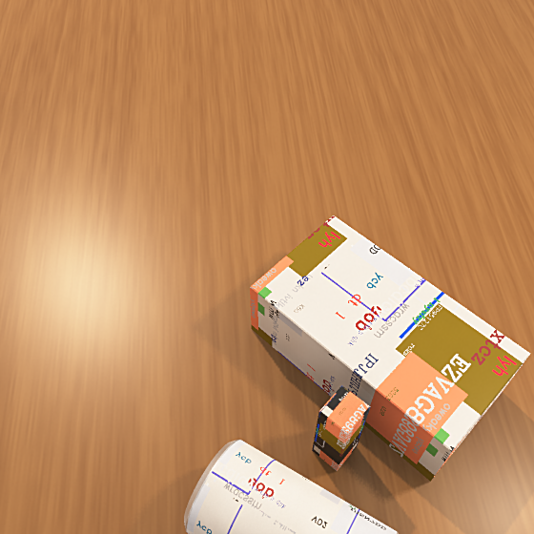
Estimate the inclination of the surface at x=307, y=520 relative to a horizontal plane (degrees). 7
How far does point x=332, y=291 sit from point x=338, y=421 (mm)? 104
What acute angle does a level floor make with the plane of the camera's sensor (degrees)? 35
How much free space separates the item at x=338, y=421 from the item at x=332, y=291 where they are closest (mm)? 16
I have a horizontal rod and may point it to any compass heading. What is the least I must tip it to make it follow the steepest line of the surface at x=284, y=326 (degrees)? 90
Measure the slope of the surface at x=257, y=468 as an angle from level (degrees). 30
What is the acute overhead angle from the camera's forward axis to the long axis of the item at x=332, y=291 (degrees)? 46
